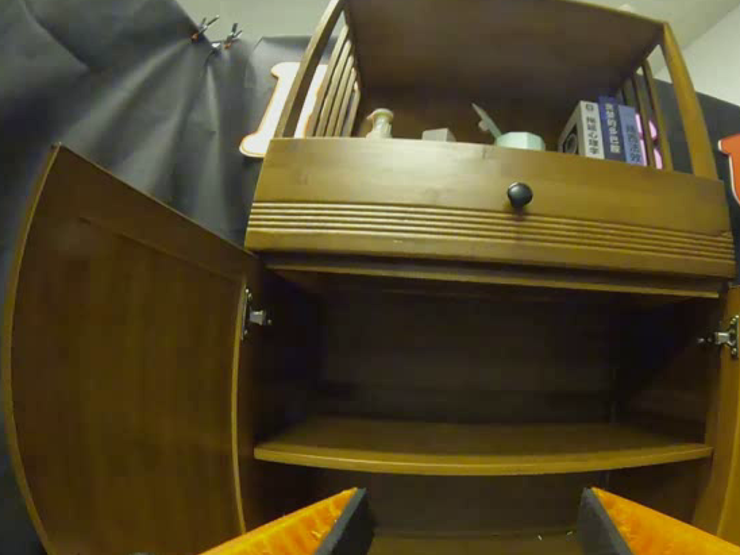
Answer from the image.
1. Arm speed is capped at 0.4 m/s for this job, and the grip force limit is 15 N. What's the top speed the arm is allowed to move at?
The arm may move at up to 0.4 m/s.
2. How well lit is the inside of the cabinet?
The inside of the cabinet is dim and shadowy, especially towards the back.
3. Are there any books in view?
Yes, a few
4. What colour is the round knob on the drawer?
Black
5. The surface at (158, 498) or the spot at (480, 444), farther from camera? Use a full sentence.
In terms of distance to the camera, between the surface at (158, 498) and the spot at (480, 444) the larger belongs to the spot at (480, 444).
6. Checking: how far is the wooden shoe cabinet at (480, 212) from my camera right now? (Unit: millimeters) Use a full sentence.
Relative to the camera, the wooden shoe cabinet at (480, 212) sits at a depth of 418 mm.
